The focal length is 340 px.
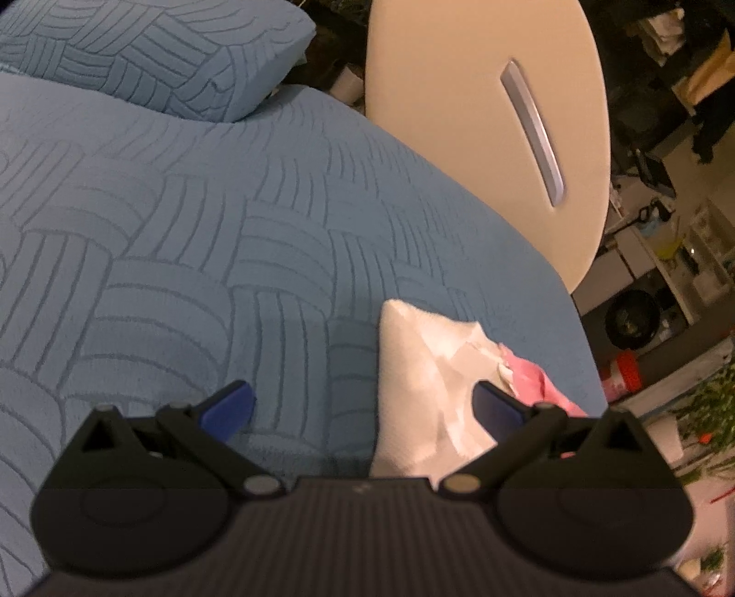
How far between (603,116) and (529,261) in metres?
0.412

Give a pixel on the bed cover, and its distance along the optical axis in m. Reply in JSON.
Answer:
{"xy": [207, 230], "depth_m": 0.198}

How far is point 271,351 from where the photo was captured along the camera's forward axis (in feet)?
0.594

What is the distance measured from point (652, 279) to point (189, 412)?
2.693 meters

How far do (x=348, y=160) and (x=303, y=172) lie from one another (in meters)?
0.090

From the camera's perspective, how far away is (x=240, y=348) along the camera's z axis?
6.70 inches

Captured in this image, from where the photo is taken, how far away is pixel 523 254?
0.613 m

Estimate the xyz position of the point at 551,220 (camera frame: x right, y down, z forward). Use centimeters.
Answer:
(47.4, -22.2, 74.9)

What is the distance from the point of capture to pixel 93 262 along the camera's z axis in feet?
0.451

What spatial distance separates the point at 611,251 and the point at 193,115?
108.85 inches

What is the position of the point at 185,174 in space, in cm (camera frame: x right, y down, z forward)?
(-13.4, -9.9, 21.2)

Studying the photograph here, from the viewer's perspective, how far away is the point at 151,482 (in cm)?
5.2

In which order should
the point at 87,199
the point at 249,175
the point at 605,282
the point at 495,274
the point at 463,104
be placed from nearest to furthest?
the point at 87,199 → the point at 249,175 → the point at 495,274 → the point at 463,104 → the point at 605,282

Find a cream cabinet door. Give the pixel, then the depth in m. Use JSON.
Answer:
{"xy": [486, 115], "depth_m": 0.602}

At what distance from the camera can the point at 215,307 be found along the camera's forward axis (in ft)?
0.568

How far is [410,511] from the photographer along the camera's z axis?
0.053 m

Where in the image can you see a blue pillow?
[151, 50]

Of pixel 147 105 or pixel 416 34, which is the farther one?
pixel 416 34

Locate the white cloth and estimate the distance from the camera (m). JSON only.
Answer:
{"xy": [422, 376], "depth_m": 0.202}

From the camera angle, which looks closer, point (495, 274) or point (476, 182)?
point (495, 274)

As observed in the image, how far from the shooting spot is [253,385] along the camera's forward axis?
16.3 centimetres
